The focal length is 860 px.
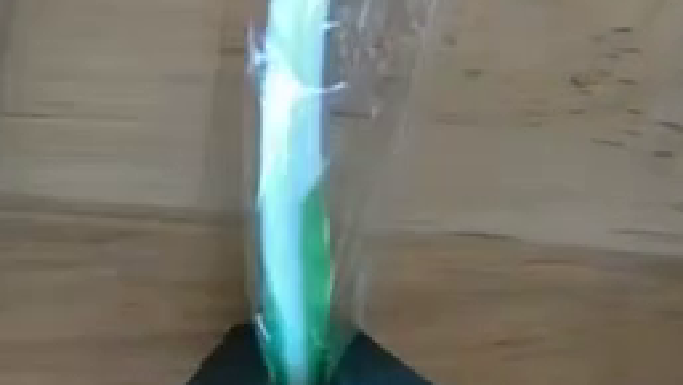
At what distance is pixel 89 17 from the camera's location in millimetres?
88

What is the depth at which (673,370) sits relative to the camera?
0.122m

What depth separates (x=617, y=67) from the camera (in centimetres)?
10.2

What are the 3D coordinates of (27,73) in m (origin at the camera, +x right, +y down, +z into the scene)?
(-0.034, -0.013, 0.089)

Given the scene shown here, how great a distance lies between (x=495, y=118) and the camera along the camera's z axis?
0.102m

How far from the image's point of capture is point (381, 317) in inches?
4.33

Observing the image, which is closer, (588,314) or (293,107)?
(293,107)

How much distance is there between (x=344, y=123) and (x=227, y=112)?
0.013 m

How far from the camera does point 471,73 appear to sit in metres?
0.099

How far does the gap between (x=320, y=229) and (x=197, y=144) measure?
0.017 meters

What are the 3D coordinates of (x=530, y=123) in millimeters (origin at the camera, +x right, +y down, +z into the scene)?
(21, -8, 103)

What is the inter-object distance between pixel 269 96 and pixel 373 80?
1.2cm

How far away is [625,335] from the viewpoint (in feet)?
0.387

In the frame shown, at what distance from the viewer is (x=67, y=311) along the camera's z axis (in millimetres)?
102

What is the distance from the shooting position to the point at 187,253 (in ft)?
0.333

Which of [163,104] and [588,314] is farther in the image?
[588,314]

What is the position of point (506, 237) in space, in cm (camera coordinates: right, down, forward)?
(2.0, 0.6, 10.8)

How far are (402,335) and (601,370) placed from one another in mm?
28

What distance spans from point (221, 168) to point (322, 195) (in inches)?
0.47

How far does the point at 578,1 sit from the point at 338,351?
1.81 inches
